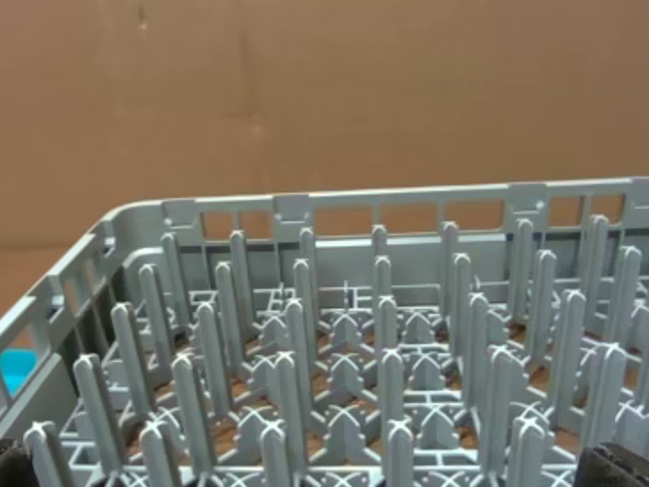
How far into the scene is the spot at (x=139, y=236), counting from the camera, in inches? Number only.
19.2
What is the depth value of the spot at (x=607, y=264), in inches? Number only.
18.9
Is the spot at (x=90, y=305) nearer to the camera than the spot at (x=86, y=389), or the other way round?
spot at (x=86, y=389)
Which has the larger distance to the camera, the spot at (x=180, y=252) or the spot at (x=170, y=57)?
spot at (x=170, y=57)
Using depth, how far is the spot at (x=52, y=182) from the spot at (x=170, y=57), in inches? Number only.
8.2
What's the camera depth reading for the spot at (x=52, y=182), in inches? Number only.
25.6
